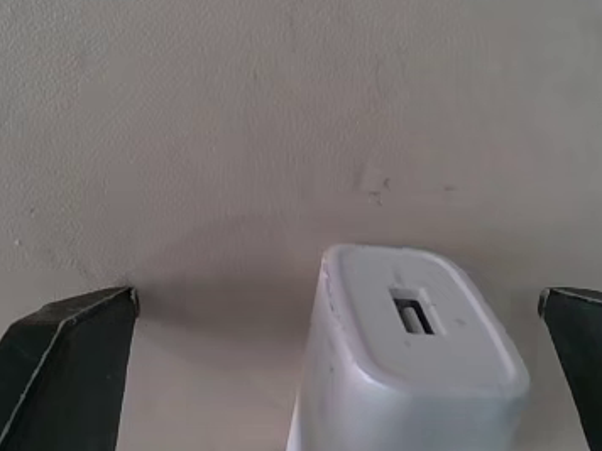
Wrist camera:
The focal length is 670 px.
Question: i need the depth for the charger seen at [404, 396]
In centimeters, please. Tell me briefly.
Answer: Relative to the camera, the charger seen at [404, 396] sits at a depth of 7.5 cm.

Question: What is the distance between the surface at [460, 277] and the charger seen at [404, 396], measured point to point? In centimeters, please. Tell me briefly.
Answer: The surface at [460, 277] and the charger seen at [404, 396] are 2.4 cm apart.

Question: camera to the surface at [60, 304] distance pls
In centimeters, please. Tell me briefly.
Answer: The z-distance from the camera to the surface at [60, 304] is 8.2 cm.

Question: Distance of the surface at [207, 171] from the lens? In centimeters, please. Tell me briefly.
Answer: In this image, the depth of the surface at [207, 171] is roughly 9.8 cm.

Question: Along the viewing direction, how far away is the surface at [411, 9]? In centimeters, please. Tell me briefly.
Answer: The range from the camera to the surface at [411, 9] is 9.2 cm.

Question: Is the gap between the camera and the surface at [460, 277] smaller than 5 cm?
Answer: No

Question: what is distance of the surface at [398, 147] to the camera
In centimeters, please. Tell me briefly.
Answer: The distance between the lens and the surface at [398, 147] is 10.0 cm.

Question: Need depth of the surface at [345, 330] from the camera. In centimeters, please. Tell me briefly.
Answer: The z-distance from the camera to the surface at [345, 330] is 8.4 cm.

